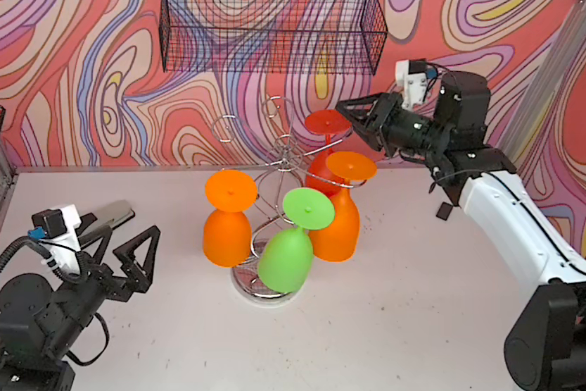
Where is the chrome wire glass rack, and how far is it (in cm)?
(270, 122), 119.9 cm
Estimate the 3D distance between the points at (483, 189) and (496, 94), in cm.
62.8
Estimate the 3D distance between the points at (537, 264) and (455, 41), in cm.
67.1
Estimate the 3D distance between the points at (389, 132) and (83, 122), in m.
0.709
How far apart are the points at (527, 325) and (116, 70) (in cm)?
88.4
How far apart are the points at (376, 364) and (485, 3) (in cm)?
71.2
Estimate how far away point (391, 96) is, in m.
0.762
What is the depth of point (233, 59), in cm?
108.0
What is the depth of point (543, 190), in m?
1.118
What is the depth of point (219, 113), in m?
1.175
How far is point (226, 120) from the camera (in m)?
1.194
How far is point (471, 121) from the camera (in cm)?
68.4
